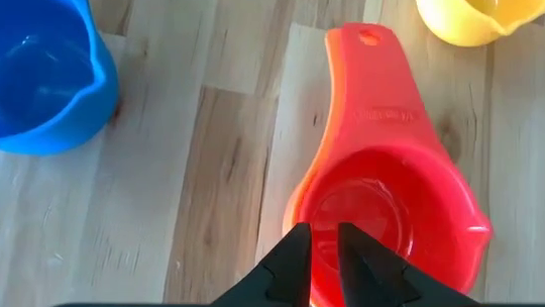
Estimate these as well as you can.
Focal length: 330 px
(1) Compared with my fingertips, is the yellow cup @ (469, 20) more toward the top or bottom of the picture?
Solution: top
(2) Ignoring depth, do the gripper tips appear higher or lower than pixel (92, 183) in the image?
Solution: lower
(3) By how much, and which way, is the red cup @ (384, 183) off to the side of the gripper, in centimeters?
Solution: 3.3 centimeters to the right
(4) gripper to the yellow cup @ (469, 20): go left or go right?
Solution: right
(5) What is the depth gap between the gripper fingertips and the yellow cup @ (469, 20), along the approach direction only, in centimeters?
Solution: roughly 10.4 centimeters
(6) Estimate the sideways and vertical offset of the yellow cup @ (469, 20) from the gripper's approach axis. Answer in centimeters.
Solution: 8.5 centimeters to the right and 7.8 centimeters up
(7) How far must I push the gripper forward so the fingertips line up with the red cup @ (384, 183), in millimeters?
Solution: roughly 59 millimeters
